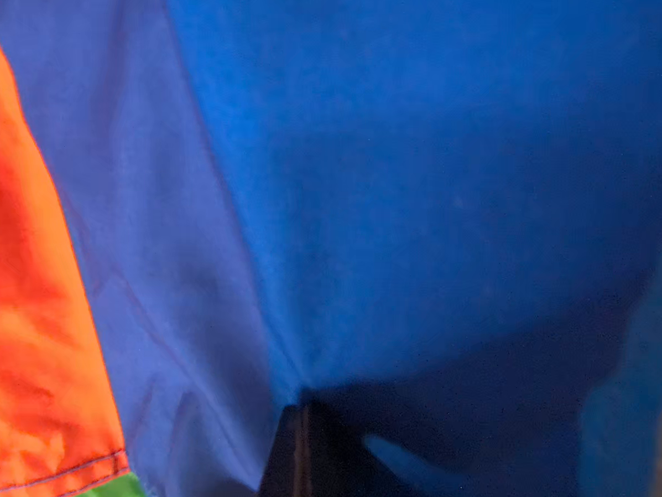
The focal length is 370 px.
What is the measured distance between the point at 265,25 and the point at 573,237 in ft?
0.202

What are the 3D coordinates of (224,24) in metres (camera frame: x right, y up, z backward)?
(-0.019, 0.038, -0.062)

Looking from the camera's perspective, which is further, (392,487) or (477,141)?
(392,487)

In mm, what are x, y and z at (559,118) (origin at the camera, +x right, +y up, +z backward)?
(34, 19, -58)

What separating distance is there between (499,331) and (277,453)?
49 millimetres

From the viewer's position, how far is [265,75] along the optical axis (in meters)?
0.065

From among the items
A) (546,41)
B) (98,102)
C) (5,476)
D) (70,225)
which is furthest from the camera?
(5,476)

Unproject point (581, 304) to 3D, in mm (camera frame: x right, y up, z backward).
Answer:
(42, -9, -69)

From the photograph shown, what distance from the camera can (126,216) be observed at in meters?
0.090

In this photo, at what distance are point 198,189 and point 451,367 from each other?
64 millimetres

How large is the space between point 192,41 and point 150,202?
38mm

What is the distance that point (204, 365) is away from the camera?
99mm

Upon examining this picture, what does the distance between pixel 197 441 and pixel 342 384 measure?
56 mm

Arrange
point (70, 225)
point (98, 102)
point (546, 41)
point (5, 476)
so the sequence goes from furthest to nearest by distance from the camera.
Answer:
point (5, 476)
point (70, 225)
point (98, 102)
point (546, 41)

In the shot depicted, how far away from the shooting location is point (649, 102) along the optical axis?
0.056 m

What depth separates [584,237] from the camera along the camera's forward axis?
0.213 feet

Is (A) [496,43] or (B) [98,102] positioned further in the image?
(B) [98,102]

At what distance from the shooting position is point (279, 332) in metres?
0.089

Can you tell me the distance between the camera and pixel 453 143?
2.49 inches

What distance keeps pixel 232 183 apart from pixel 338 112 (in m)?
0.027

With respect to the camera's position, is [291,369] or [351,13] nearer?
[351,13]

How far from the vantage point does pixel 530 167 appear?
0.062 meters

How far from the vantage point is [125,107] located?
7.9 cm
